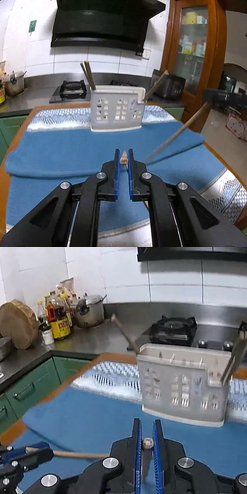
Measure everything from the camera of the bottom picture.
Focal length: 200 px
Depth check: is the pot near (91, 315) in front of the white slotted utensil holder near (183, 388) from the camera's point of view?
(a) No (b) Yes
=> a
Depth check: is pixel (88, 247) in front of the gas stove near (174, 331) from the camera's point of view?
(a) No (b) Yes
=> a
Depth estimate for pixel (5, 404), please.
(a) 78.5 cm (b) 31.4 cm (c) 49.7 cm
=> a
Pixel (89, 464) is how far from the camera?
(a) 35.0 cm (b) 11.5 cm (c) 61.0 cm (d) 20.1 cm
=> a
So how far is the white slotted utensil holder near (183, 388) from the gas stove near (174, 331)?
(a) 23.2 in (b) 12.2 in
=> a
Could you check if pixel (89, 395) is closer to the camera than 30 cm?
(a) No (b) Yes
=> a
